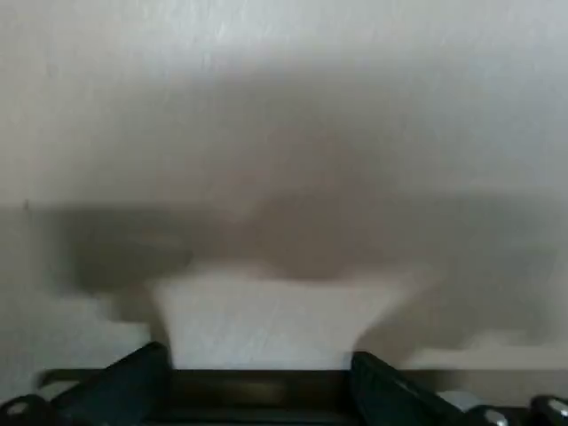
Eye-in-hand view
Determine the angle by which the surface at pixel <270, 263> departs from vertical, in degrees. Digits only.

90

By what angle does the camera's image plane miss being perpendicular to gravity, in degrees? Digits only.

15

